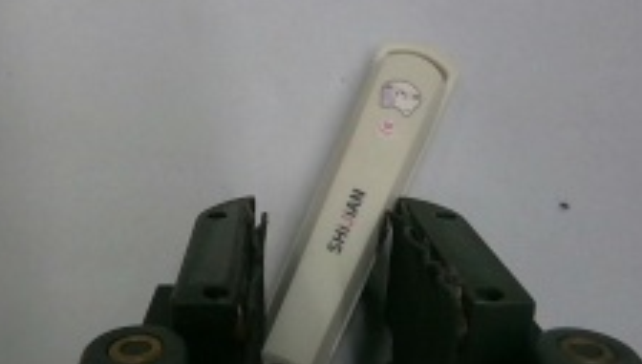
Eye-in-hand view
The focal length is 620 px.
From this vantage point, how far off is point (634,299) in inches? Use a full sentence. Point (634,299) sits 4.4 inches from the camera.
Range to point (614,136) in inches? Use a full sentence. Looking through the camera, point (614,136) is about 4.7 inches away.
What's the depth to point (196,70) in inches? Use a full sentence. The camera is separated from point (196,70) by 4.8 inches.
